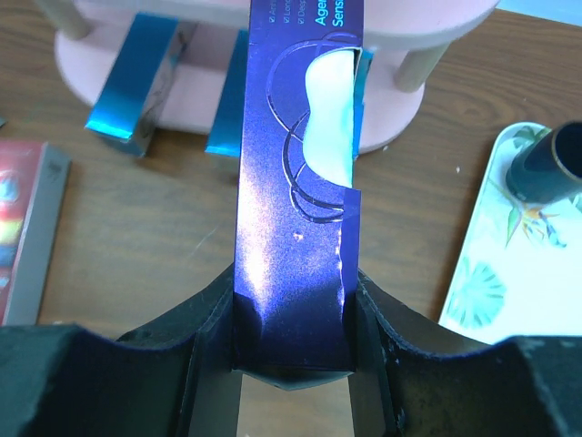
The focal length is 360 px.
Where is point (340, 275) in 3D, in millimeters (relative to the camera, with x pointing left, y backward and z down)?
(-13, -113, 16)

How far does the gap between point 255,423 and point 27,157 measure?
0.331 metres

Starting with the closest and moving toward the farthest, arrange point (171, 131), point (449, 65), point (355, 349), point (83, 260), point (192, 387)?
point (192, 387), point (355, 349), point (83, 260), point (171, 131), point (449, 65)

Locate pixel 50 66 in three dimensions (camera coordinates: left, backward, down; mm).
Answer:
(280, -399, -178)

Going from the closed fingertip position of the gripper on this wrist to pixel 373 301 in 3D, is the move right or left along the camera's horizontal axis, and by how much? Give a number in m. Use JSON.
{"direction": "right", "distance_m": 0.022}

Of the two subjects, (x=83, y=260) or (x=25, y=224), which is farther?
(x=83, y=260)

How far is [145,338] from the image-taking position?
0.229ft

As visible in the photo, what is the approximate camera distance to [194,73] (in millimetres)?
376

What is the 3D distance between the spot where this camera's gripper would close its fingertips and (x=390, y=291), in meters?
0.247

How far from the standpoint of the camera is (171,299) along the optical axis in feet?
1.164

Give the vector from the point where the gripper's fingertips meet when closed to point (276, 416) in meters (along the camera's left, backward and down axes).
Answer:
(0.019, -0.189, 0.165)

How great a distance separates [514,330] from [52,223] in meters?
0.480

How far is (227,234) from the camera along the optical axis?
0.372 metres

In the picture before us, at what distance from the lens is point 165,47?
0.327 metres

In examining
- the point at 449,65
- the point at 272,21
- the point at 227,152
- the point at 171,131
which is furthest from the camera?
the point at 449,65

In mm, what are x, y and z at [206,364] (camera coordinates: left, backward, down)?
(19, -73, 29)

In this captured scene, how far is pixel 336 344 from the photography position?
10.9cm

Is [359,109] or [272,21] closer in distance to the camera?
[272,21]

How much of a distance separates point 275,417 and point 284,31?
1.086 ft

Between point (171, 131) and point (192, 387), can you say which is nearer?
point (192, 387)

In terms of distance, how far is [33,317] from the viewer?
1.096ft

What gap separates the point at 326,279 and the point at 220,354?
0.043 metres

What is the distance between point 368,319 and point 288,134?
65 mm

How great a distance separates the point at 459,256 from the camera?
371mm

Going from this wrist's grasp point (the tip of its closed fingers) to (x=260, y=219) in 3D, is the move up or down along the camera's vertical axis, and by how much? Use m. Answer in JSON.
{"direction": "up", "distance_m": 0.019}

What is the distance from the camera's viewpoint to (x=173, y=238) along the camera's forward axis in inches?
14.48

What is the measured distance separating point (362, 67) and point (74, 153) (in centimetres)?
31.2
